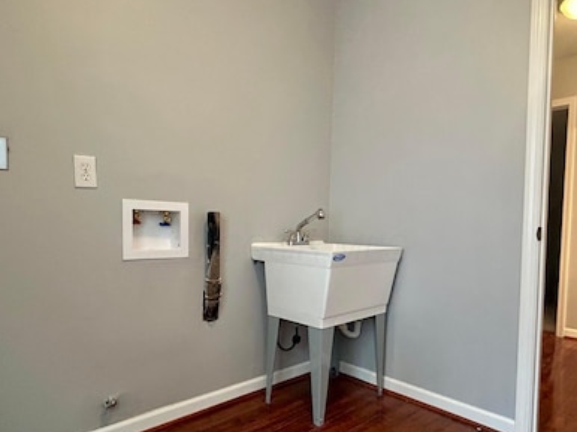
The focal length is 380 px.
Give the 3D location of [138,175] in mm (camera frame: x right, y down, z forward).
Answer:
(-623, -158, 1658)

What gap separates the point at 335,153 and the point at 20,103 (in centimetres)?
157

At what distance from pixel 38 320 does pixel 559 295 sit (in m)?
3.73

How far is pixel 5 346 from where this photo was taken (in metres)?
1.34

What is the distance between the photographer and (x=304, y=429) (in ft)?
5.41

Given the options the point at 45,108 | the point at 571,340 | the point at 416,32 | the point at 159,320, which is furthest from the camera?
the point at 571,340

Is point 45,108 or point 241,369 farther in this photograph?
point 241,369

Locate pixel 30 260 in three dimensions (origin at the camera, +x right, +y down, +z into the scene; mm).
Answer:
(-907, 168, 1398)

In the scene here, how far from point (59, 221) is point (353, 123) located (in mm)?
1604

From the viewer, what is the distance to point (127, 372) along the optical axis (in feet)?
5.27

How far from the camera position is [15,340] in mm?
1361

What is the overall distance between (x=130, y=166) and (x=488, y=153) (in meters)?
1.57

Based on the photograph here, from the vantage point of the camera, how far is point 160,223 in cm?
175

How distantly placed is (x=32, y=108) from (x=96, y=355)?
94 cm

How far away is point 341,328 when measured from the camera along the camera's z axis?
6.96 ft

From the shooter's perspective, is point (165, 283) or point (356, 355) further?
point (356, 355)

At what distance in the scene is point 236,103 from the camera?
1.98 m

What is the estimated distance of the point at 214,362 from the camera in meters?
1.88

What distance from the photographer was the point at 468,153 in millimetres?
1796

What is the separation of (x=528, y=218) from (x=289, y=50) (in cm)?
152

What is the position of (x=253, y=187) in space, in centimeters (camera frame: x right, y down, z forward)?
(-18, -14, 204)

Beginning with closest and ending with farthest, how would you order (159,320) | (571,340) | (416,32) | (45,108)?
(45,108)
(159,320)
(416,32)
(571,340)
